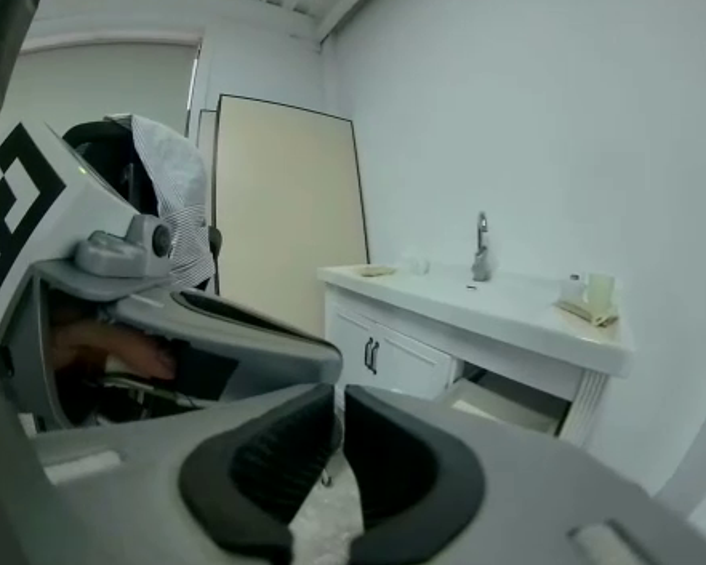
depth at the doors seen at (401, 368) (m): 0.717
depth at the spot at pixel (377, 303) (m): 0.782
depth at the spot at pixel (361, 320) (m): 0.859
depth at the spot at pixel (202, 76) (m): 1.158
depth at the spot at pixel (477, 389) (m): 0.516
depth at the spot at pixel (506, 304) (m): 0.590
